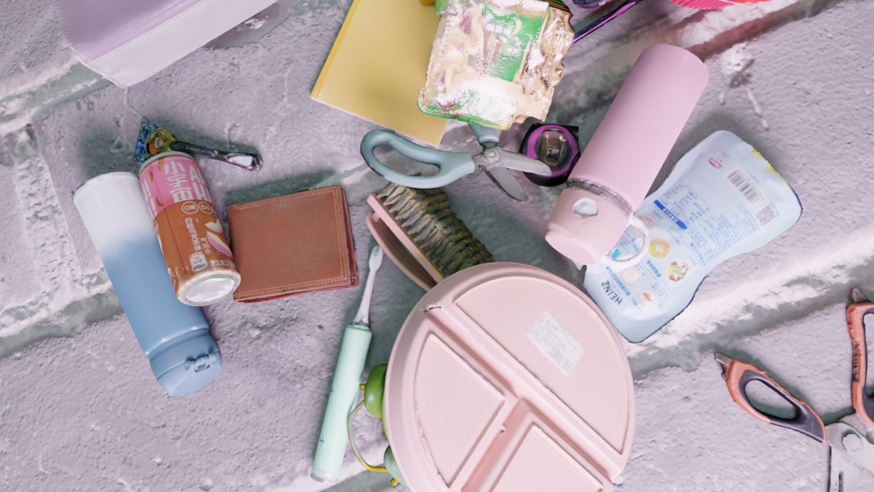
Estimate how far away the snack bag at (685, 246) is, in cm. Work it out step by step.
Opposite edges: (593, 300), (770, 163)
True size across the line of sight ≈ 19.9 cm
Apparent size = √((770 - 593)² + (300 - 163)²) = 224 px
Focal length ≈ 630 px
Distance from the camera = focal length · true size / apparent size = 630 · 19.9 / 224 = 56.0 cm
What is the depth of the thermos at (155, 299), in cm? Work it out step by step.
Opposite edges: (97, 176), (200, 388)
True size across the line of sight ≈ 22.6 cm
Apparent size = √((200 - 97)² + (388 - 176)²) = 236 px
Distance from the camera = focal length · true size / apparent size = 630 · 22.6 / 236 = 60.3 cm
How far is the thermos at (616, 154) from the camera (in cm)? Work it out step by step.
Opposite edges: (685, 49), (567, 257)
True size across the line of sight ≈ 20.8 cm
Apparent size = √((685 - 567)² + (257 - 49)²) = 239 px
Distance from the camera = focal length · true size / apparent size = 630 · 20.8 / 239 = 54.8 cm
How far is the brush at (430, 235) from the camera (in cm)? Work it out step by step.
Opposite edges: (386, 185), (454, 274)
True size across the line of sight ≈ 10.3 cm
Apparent size = √((454 - 386)² + (274 - 185)²) = 112 px
Distance from the camera = focal length · true size / apparent size = 630 · 10.3 / 112 = 57.9 cm
